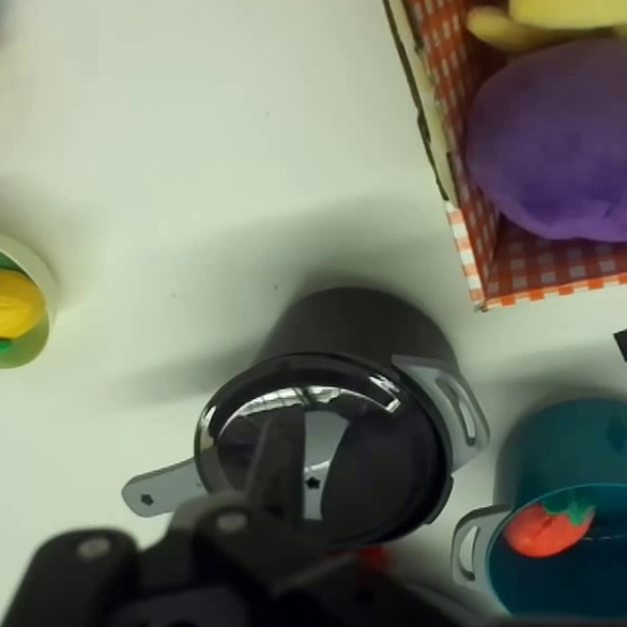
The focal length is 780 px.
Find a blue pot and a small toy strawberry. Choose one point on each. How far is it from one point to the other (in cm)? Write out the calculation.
Blue pot: at (596, 447), depth ~ 38.1 cm
Small toy strawberry: at (548, 530), depth ~ 41.0 cm
Difference across the image ~ 5.0 cm
Depth difference = 41.0 - 38.1 = 2.9 cm
Distance = sqrt(difference across the image**2 + depth difference**2) = sqrt(5.0**2 + 2.9**2) = 5.8 cm
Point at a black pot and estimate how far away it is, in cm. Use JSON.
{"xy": [361, 326], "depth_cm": 36.4}
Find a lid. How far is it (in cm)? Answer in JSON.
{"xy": [371, 464], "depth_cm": 35.6}
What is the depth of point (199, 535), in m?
0.113
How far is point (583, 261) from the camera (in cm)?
29.0
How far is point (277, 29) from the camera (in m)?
0.354
